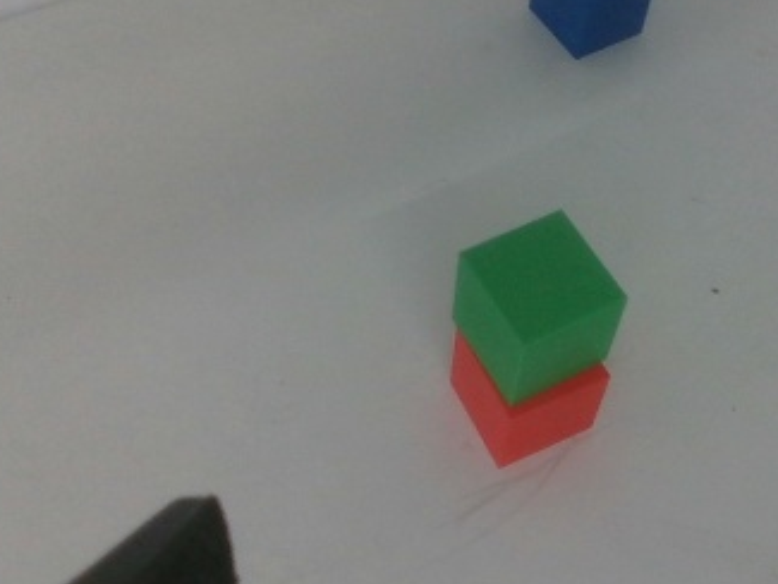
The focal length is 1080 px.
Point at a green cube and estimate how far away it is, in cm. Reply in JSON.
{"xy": [542, 300], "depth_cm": 43.7}
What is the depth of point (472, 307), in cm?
45.7
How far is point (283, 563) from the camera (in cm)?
46.7
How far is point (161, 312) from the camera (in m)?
0.532
